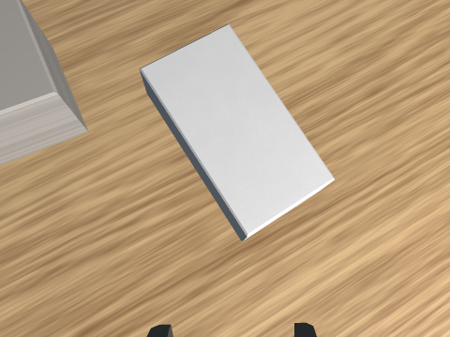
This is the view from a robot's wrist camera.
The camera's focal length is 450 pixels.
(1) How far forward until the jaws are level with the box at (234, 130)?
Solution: About 4.0 inches.
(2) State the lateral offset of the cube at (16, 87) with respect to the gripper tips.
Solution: My estimate is 3.3 inches left.
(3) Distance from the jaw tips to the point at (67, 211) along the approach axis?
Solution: Estimated 3.5 inches.
